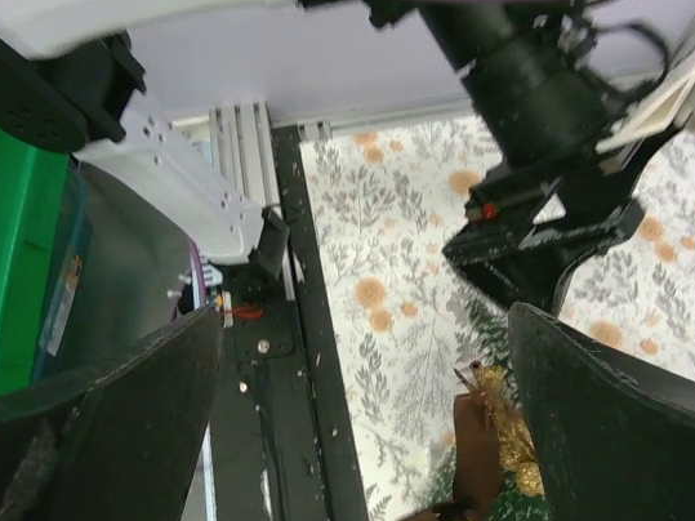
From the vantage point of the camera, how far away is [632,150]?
217 millimetres

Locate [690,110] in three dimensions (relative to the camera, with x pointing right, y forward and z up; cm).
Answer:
(13.8, 19.4, 6.0)

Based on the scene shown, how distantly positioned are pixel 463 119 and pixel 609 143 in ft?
1.944

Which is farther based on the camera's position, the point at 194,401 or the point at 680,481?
the point at 194,401

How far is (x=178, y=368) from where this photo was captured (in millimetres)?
116

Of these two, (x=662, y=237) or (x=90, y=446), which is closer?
(x=90, y=446)

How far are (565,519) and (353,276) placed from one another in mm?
567

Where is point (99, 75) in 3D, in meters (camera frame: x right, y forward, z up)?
(-0.164, 0.338, 0.123)

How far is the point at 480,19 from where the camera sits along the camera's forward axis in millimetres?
224

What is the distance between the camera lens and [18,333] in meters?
0.517

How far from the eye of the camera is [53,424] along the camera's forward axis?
72 millimetres

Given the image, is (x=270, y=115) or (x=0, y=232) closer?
(x=0, y=232)

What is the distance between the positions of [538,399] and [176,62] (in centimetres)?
72.2

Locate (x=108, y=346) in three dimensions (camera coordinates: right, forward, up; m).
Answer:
(-0.298, 0.643, -0.107)

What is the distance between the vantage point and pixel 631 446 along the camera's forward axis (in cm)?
7.9

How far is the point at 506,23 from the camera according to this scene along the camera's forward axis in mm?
223

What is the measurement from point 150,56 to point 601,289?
68.6 centimetres

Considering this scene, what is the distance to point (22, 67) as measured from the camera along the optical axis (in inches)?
11.48

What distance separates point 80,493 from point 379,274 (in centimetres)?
60.0

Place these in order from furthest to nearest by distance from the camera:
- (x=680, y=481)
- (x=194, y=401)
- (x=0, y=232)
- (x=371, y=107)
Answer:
(x=371, y=107), (x=0, y=232), (x=194, y=401), (x=680, y=481)

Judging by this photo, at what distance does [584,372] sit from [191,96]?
780mm

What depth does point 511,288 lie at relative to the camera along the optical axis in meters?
0.266

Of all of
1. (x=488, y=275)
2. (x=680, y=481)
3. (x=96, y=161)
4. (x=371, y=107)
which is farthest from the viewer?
(x=371, y=107)
